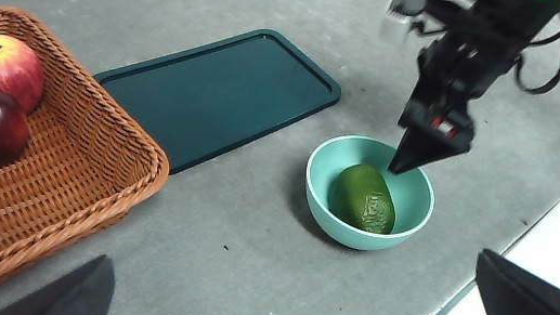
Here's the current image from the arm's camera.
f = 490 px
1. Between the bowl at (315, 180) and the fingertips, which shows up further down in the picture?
The fingertips
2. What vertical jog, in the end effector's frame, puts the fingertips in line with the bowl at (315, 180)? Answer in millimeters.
126 millimeters down
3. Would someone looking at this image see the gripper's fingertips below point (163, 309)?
No
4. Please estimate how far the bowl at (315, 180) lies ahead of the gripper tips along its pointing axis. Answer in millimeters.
332 millimeters
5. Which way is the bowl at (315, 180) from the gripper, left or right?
Right
